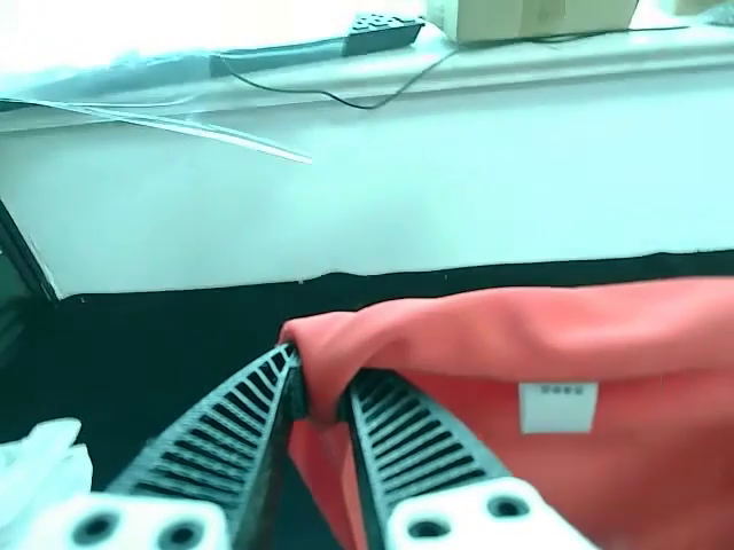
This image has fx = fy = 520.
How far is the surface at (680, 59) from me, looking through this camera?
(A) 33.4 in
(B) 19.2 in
(B) 19.2 in
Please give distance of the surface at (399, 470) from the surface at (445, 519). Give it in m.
0.015 m
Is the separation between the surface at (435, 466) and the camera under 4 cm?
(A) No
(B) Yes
(A) No
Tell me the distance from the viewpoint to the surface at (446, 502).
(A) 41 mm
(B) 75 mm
(B) 75 mm
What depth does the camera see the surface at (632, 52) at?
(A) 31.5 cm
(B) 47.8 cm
(B) 47.8 cm
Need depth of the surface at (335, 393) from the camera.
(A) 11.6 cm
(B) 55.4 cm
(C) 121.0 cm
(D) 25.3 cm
(A) 11.6 cm
